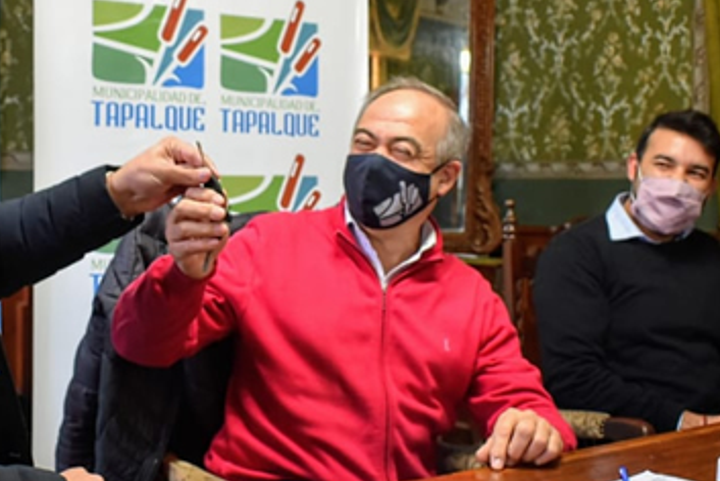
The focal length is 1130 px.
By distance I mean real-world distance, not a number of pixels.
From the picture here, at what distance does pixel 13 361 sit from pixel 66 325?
58cm

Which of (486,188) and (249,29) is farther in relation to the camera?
(486,188)

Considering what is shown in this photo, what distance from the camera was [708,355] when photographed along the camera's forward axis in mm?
2853

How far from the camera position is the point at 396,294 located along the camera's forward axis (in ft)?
6.94

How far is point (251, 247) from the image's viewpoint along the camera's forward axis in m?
2.14

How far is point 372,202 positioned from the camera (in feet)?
7.00

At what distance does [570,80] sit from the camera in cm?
472

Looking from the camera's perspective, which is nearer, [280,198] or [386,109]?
[386,109]

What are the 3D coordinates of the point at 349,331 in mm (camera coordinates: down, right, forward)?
(166, -20, 2072)

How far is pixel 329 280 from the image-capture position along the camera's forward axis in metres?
2.10

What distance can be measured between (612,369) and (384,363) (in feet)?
3.08

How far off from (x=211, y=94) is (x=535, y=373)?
4.22 ft

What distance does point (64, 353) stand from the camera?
2.80 m

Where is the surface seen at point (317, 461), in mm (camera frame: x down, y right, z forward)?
(393, -77, 2010)

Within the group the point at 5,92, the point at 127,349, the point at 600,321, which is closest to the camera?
the point at 127,349

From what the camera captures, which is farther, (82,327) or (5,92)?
(5,92)

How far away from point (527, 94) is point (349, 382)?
3002mm

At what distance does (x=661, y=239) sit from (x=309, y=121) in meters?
1.01

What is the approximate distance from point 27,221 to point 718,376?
1837 mm

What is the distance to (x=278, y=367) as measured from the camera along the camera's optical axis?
2049 millimetres

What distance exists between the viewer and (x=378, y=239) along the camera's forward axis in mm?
2197

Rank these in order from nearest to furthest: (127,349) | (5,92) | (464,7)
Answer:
(127,349)
(5,92)
(464,7)

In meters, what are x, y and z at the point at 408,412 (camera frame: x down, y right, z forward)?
(0.31, 0.09, 2.08)
